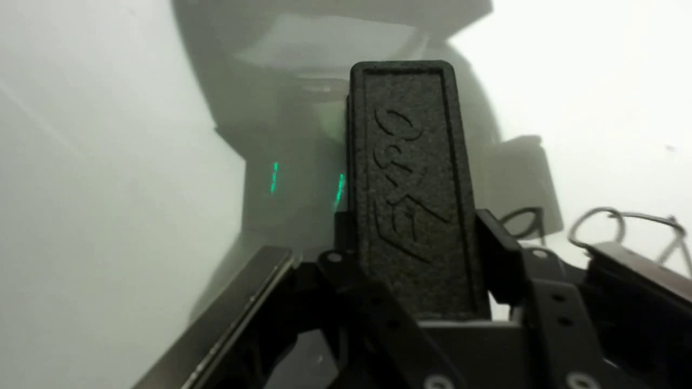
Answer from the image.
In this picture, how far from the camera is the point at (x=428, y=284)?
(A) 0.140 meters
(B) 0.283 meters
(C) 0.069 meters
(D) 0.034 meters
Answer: (A)
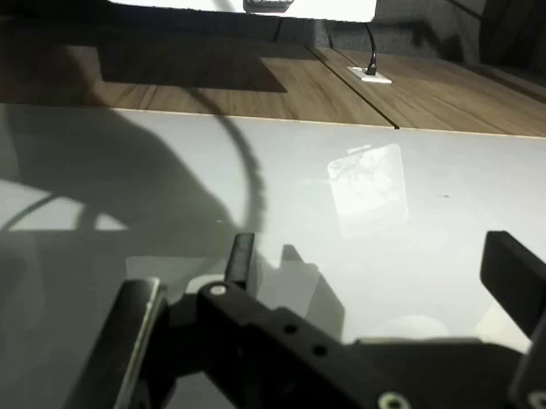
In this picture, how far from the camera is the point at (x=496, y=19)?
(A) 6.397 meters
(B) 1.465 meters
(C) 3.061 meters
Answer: (B)
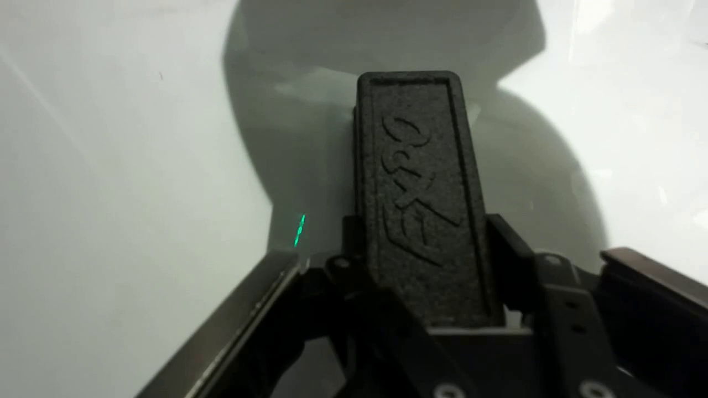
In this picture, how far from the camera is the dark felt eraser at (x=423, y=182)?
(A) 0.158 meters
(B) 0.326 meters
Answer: (A)
